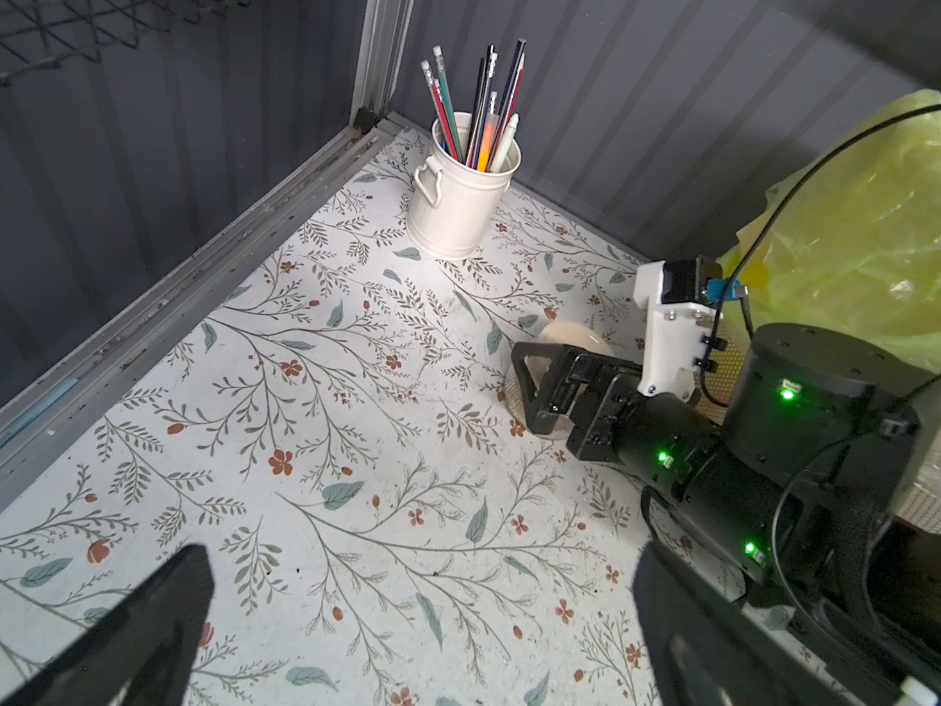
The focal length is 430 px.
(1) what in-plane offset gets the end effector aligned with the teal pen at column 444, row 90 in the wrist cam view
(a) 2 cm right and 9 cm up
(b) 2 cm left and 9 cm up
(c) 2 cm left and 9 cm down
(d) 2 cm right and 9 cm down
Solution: a
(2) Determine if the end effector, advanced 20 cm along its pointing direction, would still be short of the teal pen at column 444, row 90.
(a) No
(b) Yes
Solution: b
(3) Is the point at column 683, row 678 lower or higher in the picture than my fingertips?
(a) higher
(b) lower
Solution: b
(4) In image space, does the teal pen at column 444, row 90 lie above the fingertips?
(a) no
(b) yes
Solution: b
